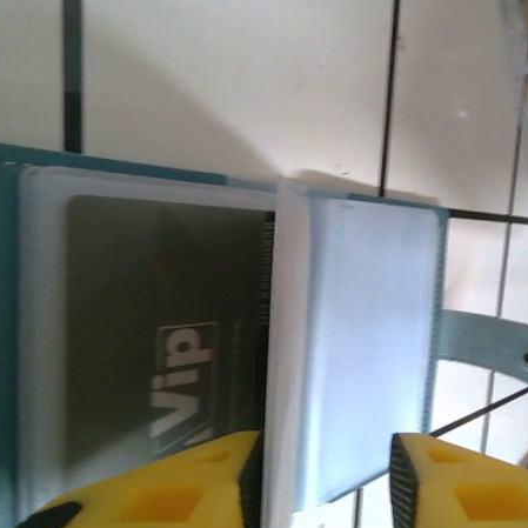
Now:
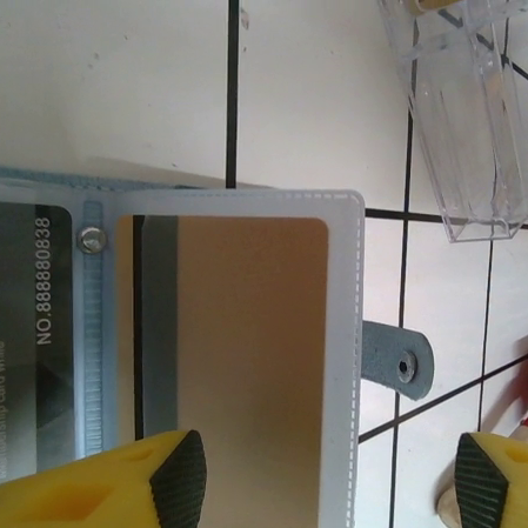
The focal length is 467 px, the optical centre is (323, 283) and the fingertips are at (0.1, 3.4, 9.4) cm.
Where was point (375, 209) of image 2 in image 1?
[486, 213]
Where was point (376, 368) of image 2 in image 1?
[496, 358]
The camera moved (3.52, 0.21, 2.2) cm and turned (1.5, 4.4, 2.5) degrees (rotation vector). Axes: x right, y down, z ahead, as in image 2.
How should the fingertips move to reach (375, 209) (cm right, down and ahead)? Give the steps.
Same point in image 1: (486, 213)
Lens distortion: small
Without the rotation = (486, 213) rotated by (-1.5, -4.4, -2.5) degrees = (443, 221)
Disparity in x = 443 - 375 = 68 px
Pixels from centre = 443 - 323 = 120 px
Depth = (focal length * move right - pixels from centre * move ahead) / disparity = (467 * 3.52 - 120 * 2.2) / 68 = (1643.84 - 264) / 68 = 1379.84 / 68 = 20.3 cm
Right of the camera = (x - centre x) * depth / focal length = (375 - 323) * 20.3 / 467 = 2.3 cm
Down from the camera = (y - centre y) * depth / focal length = (209 - 283) * 20.3 / 467 = -3.2 cm
Offset = (right, down, depth) - fingertips = (2.3, -3.2, 20.3) - (0.1, 3.4, 9.4) = (2.2, -6.6, 10.9) cm
Would closing now pinch that exact spot? no
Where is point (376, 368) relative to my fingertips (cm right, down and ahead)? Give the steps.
Same point in image 1: (496, 358)
Lens distortion: small
Without the rotation = (496, 358) rotated by (-1.5, -4.4, -2.5) degrees = (460, 362)
Disparity in x = 460 - 376 = 84 px
Pixels from centre = 460 - 323 = 137 px
Depth = (focal length * move right - pixels from centre * move ahead) / disparity = (467 * 3.52 - 137 * 2.2) / 84 = (1643.84 - 301.4) / 84 = 1342.44 / 84 = 16.0 cm
Right of the camera = (x - centre x) * depth / focal length = (376 - 323) * 16.0 / 467 = 1.8 cm
Down from the camera = (y - centre y) * depth / focal length = (368 - 283) * 16.0 / 467 = 2.9 cm
Offset = (right, down, depth) - fingertips = (1.8, 2.9, 16.0) - (0.1, 3.4, 9.4) = (1.7, -0.5, 6.6) cm
Would closing now pinch that exact spot? no
